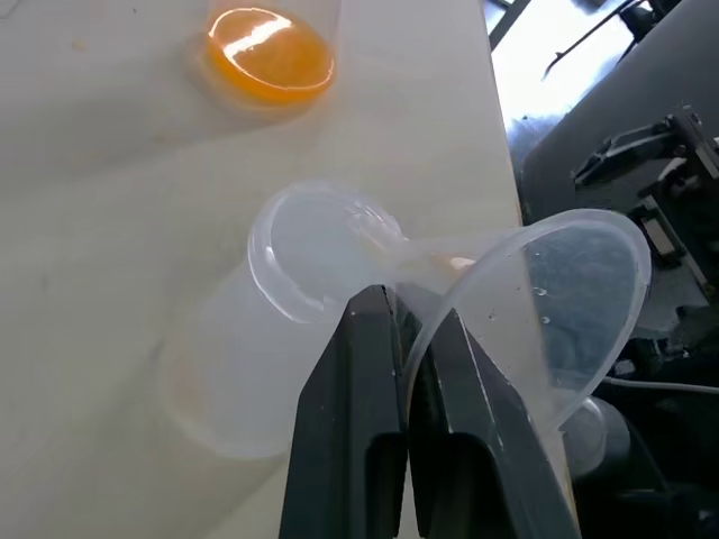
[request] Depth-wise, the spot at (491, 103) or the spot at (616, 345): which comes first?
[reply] The spot at (616, 345) is in front.
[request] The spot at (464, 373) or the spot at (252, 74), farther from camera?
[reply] It's the spot at (252, 74).
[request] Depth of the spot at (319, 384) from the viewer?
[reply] It's about 2.6 in away.
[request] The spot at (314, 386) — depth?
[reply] Around 2.6 in.
